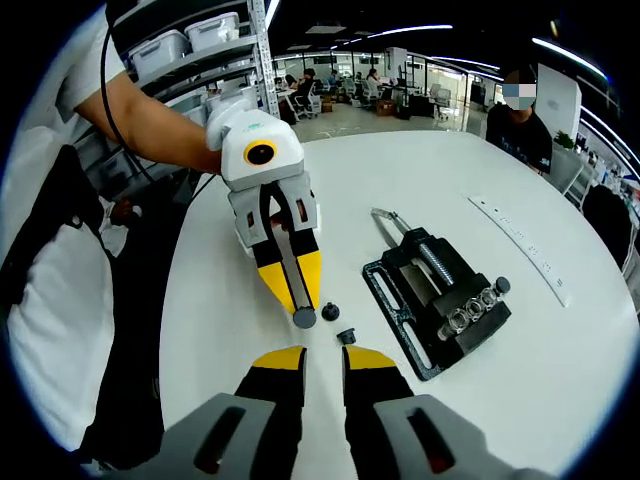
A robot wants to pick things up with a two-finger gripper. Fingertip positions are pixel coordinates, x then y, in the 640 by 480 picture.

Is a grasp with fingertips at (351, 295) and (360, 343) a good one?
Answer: No

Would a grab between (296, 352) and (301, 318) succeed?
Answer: No

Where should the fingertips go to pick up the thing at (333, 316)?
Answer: [[323, 299], [339, 327]]

